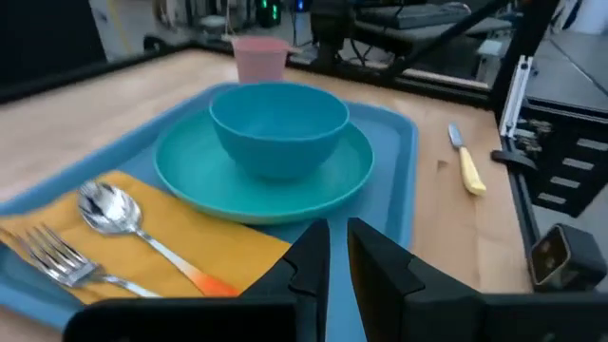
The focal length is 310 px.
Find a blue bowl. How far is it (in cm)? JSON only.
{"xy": [278, 123], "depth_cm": 40.1}
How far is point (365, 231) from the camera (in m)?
0.092
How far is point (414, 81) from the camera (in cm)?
68.6
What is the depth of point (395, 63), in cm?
66.2
